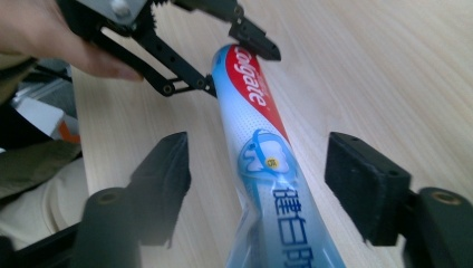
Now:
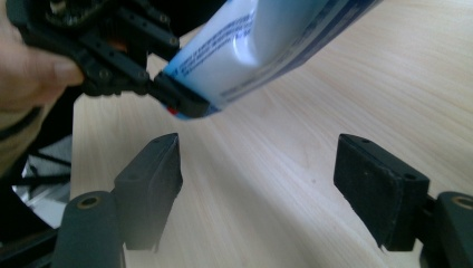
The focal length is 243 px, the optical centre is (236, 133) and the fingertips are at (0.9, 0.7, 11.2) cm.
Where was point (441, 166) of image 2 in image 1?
[447, 157]
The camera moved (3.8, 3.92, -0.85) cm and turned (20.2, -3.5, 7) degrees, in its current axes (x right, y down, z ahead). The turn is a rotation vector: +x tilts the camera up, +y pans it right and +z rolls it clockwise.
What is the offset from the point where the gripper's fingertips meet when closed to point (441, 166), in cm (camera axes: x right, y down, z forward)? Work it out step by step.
In image 1: (447, 157)
Lens distortion: small
Corrected for the turn = (447, 157) rotated by (-20.2, 3.5, -7) degrees = (502, 222)
Parallax in x = 502 - 441 = 61 px
Pixels from centre = 502 - 236 = 266 px
Depth = (focal length * move right - pixels from centre * move ahead) / parallax = (243 * 3.8 - 266 * (-0.85)) / 61 = (923.4 - (-226.1)) / 61 = 1149.5 / 61 = 18.8 cm
Right of the camera ≈ 16.0 cm
Down from the camera ≈ 2.6 cm
Offset = (right, down, depth) - fingertips = (16.0, 2.6, 18.8) - (0.9, 0.7, 11.2) = (15.1, 1.9, 7.6) cm
Between the fingers? no
